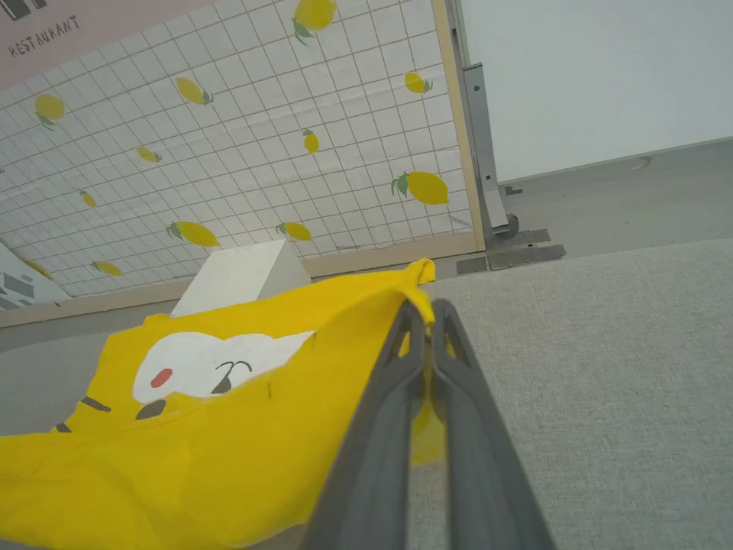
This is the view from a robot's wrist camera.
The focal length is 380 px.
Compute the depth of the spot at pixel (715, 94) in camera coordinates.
73.6 cm
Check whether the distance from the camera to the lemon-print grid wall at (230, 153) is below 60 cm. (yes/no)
no
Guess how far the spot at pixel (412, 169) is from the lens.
78.2 cm
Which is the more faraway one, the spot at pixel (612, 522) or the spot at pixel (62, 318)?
the spot at pixel (62, 318)
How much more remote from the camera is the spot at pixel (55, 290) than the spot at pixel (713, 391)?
104.3 cm
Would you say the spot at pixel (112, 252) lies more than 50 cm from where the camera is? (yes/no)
yes
